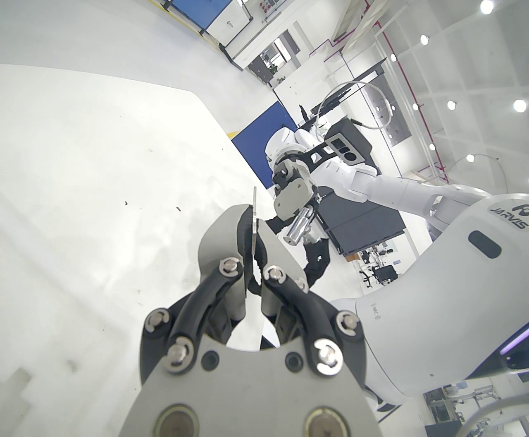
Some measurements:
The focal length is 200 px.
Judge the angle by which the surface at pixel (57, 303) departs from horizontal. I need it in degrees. around 0°
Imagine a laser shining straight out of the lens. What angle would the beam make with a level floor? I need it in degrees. around 22°
